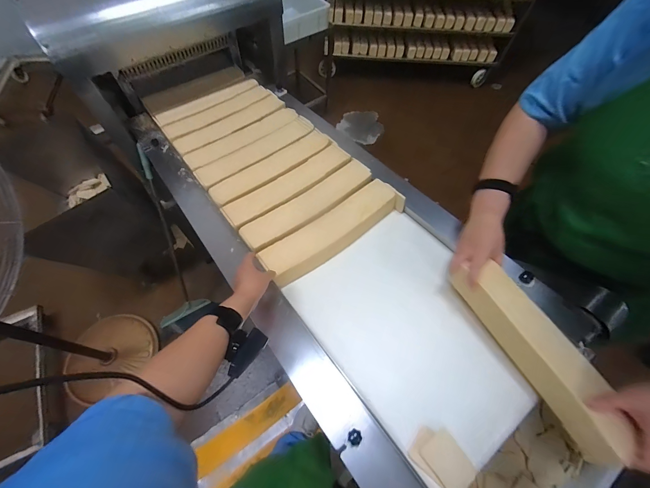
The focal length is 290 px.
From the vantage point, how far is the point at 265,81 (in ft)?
3.937

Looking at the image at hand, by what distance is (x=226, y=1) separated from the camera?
0.895 meters

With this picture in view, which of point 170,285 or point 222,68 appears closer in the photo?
point 222,68

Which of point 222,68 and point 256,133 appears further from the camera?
point 222,68

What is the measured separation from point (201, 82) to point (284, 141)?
562 mm

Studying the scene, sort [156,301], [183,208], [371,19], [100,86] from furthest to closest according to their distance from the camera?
1. [371,19]
2. [156,301]
3. [100,86]
4. [183,208]

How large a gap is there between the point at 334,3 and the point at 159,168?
7.089 feet

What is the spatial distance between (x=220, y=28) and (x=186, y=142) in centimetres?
46.1

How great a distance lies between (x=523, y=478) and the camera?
725 millimetres

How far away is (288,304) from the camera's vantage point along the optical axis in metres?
0.622

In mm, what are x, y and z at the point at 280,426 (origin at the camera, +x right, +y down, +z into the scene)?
(-181, 749, 1198)

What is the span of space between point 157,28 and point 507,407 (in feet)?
4.168

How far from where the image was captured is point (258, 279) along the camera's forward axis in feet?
1.701

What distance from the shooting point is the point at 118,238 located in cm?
150.9

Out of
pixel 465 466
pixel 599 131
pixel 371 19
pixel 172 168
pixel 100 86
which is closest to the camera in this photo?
pixel 465 466

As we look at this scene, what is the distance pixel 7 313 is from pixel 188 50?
1.453 m

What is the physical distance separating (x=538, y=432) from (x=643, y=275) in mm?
457

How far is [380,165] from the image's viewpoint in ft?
2.872

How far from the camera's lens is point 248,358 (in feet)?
1.422

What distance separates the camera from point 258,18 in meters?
1.000

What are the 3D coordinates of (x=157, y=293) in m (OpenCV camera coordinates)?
(-0.873, 0.257, 1.519)

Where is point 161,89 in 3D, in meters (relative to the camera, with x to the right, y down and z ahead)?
(-0.602, -0.567, 1.071)

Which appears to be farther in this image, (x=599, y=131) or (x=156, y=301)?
(x=156, y=301)
